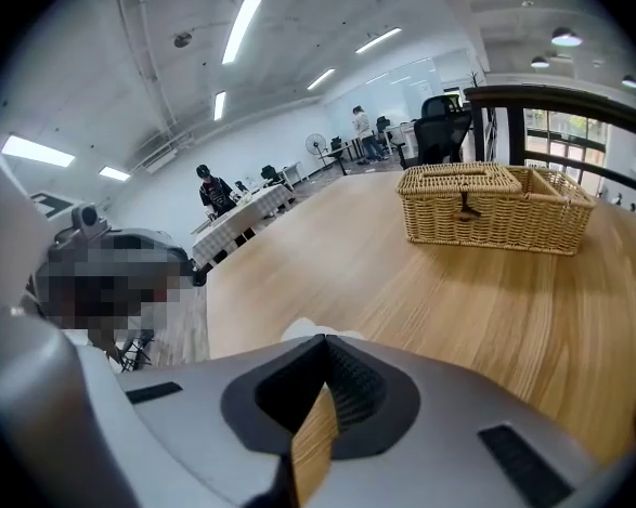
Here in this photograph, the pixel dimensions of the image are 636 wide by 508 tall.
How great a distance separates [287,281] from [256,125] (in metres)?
6.49

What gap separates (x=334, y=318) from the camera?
0.738 ft

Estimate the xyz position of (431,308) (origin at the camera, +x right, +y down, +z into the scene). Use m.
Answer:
(0.142, 0.068, 0.172)

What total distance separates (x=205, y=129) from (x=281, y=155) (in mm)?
2697

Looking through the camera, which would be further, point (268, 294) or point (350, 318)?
point (268, 294)

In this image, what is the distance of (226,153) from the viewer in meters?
4.45

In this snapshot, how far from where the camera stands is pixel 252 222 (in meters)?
1.85

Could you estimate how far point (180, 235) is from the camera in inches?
170.00

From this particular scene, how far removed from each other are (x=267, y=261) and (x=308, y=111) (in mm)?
7453

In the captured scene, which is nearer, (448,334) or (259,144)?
(448,334)

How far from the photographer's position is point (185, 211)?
4.25 metres

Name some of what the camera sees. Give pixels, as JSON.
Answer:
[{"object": "basket", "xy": [488, 209]}]

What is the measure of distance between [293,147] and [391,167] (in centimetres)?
398.0

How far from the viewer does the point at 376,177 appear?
2.090 ft

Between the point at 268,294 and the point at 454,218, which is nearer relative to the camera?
the point at 454,218

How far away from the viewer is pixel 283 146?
5375 millimetres

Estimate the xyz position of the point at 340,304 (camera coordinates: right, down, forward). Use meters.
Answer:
(0.034, 0.077, 0.239)

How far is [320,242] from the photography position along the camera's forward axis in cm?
41.1
